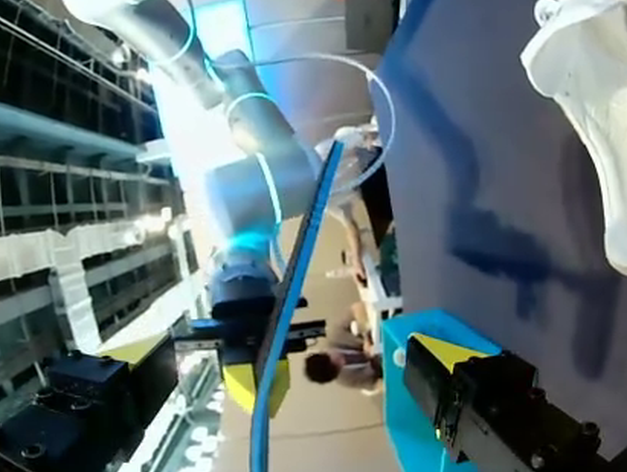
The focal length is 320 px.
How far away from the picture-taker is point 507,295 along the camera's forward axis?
0.41 metres

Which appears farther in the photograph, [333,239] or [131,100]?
[131,100]

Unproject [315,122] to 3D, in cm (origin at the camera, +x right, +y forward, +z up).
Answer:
(1.6, 208.8, 76.0)

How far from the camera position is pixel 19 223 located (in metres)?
3.69

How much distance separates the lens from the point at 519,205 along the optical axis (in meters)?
0.36

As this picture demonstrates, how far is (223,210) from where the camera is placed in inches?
15.75

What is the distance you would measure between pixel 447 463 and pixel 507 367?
1.294 ft

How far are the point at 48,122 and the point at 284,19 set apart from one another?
14.700ft

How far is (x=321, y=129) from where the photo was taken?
2097mm

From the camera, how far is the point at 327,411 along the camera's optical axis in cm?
226.7

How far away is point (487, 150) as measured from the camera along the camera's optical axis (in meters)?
0.41

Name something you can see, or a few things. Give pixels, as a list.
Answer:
- insole (295,283)
- shoe (626,103)

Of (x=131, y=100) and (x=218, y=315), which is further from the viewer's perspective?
(x=131, y=100)

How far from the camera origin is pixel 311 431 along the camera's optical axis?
215.0 centimetres

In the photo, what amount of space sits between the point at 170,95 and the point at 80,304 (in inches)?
183.27

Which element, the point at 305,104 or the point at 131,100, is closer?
the point at 305,104

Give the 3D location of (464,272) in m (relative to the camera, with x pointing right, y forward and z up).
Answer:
(0.279, 0.549, -0.070)

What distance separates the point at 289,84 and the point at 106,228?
508.9 cm
